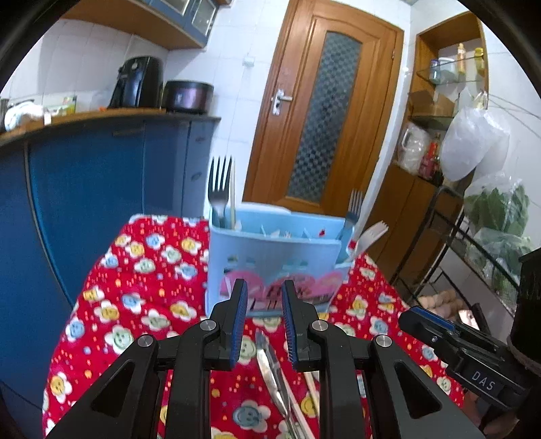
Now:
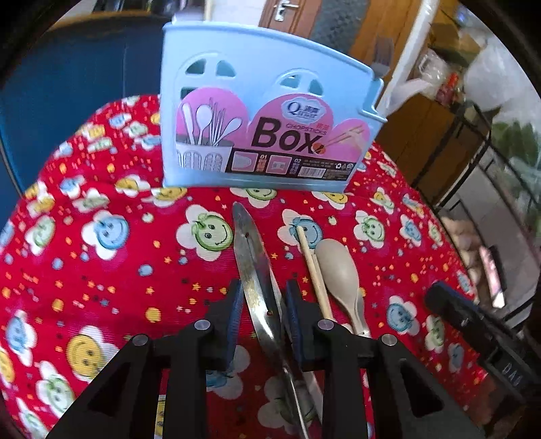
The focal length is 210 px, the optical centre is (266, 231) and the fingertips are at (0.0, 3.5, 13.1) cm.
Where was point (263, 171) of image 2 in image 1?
[273, 309]
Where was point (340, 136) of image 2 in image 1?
[321, 284]
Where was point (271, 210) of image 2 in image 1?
[278, 332]
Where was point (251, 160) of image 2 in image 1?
[265, 304]
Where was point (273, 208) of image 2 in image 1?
[279, 330]
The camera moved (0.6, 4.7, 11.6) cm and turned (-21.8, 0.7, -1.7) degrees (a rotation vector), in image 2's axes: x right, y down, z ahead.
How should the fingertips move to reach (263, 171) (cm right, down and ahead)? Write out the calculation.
Match in image 1: (273, 309)
Lens distortion: too large to triangulate
Depth ≈ 16.8 cm
Right of the camera ≈ -0.2 cm
Down from the camera ≈ -5.0 cm
Offset = (right, down, depth) − fingertips = (-0.2, -5.0, 16.8) − (0.0, 3.5, 13.1) = (-0.2, -8.5, 3.7) cm
Between the fingers? no
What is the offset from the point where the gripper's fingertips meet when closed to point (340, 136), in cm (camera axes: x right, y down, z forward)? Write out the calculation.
Match in image 1: (321, 284)
Lens distortion: too large to triangulate
Depth ≈ 15.2 cm
Right of the camera ≈ 6.1 cm
Down from the camera ≈ -7.8 cm
Offset = (right, down, depth) − fingertips = (6.1, -7.8, 15.2) − (0.0, 3.5, 13.1) = (6.1, -11.3, 2.1) cm
Between the fingers? no
